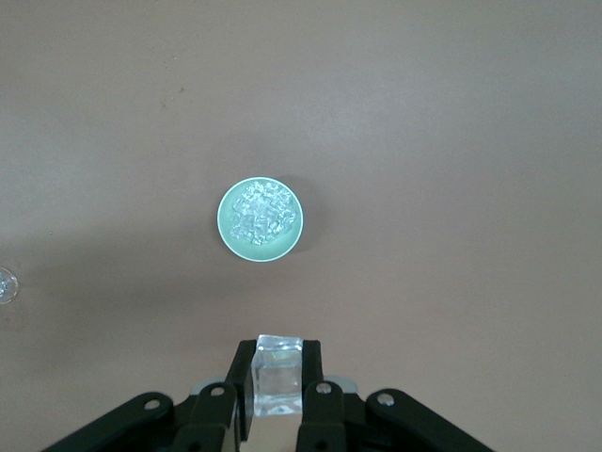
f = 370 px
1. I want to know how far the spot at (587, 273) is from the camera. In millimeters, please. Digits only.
645
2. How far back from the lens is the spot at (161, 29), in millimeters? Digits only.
566
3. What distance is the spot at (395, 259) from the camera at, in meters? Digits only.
0.637
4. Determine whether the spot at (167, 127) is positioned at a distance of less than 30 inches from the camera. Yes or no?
Yes
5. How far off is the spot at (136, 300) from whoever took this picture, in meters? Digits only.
0.647
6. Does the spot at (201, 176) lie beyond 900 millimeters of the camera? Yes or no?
No
